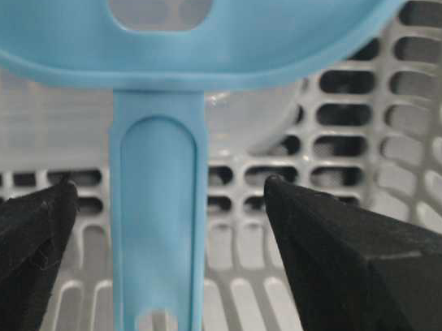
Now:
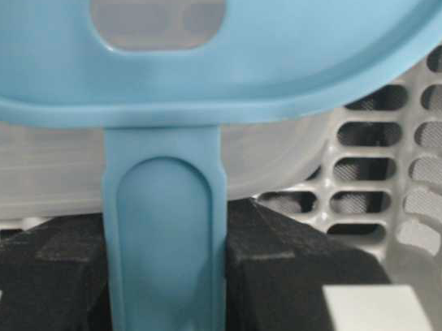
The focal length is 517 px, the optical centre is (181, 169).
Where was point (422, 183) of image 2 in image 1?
[391, 160]
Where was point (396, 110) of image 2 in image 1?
[369, 94]
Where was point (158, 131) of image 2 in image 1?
[158, 97]
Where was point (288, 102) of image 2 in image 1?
[262, 75]
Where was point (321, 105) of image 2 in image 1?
[289, 78]
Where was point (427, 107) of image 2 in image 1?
[396, 91]
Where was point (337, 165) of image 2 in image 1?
[316, 143]
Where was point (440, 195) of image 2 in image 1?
[407, 170]
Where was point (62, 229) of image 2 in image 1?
on the gripper
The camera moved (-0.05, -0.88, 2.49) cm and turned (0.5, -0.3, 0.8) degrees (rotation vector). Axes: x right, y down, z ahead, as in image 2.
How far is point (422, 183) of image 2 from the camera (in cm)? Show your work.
Same point in image 1: (391, 160)
Lens distortion: small
Without the rotation = (391, 160) rotated by (-0.5, 0.3, -0.8) degrees = (394, 162)
Shift in x = 394 − 422 = -28 px
Pixels from centre = 394 − 181 = 213 px
Depth = (focal length × move right − pixels from centre × move ahead) / shift = (517 × (-0.05) − 213 × 2.49) / (-28) = (-25.85 − 530.37) / (-28) = -556.22 / (-28) = 19.9 cm
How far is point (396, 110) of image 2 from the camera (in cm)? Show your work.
Same point in image 1: (369, 94)
Lens distortion: small
Without the rotation = (369, 94) rotated by (-0.5, 0.3, -0.8) degrees = (371, 96)
Shift in x = 371 − 396 = -25 px
Pixels from centre = 371 − 181 = 190 px
Depth = (focal length × move right − pixels from centre × move ahead) / shift = (517 × (-0.05) − 190 × 2.49) / (-25) = (-25.85 − 473.1) / (-25) = -498.95 / (-25) = 20.0 cm
